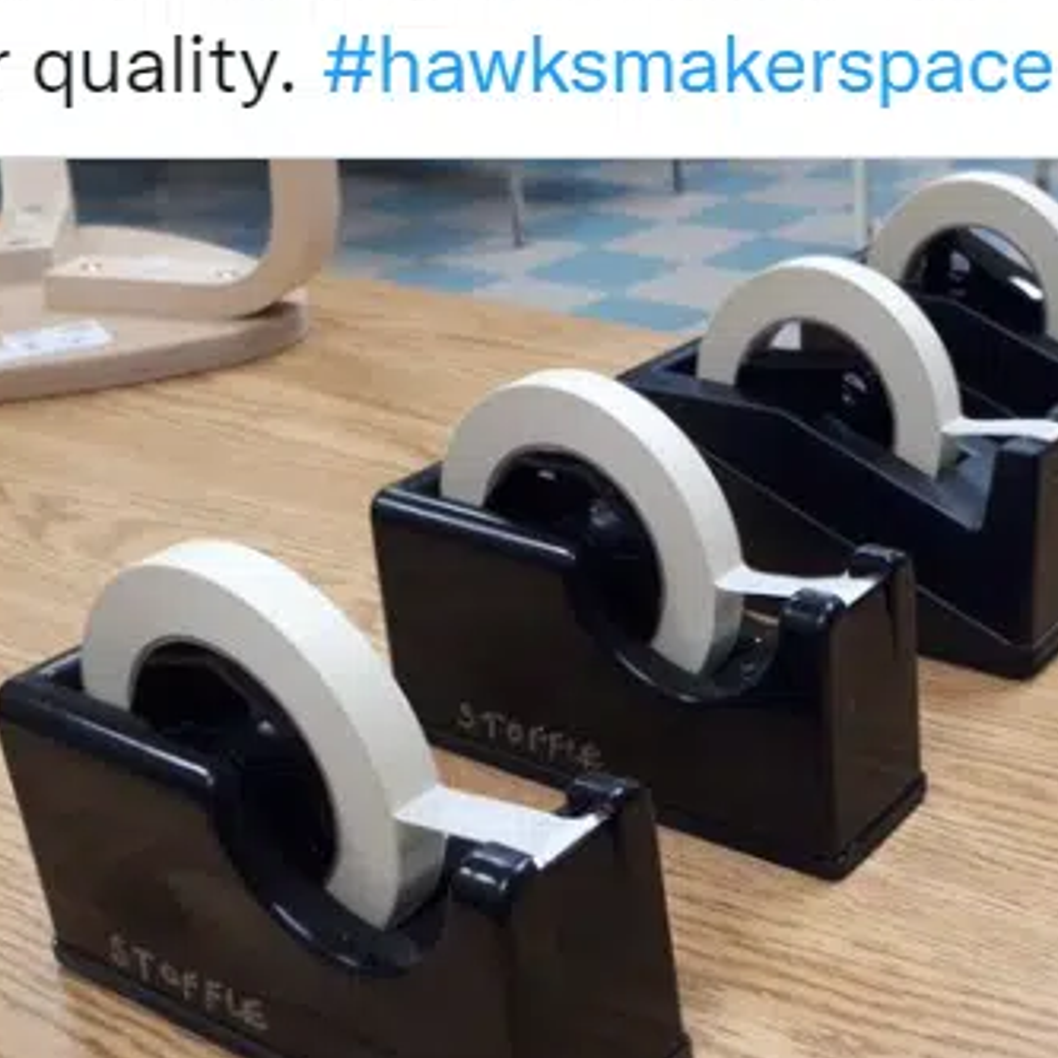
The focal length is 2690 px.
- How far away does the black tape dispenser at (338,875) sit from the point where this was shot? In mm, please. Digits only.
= 743
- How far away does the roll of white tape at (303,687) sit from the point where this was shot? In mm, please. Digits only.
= 731
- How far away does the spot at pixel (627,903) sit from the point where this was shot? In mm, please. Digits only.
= 728
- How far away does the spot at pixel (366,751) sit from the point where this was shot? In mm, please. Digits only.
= 725
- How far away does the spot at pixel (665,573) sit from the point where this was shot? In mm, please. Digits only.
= 817
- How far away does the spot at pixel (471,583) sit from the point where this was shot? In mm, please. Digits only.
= 837
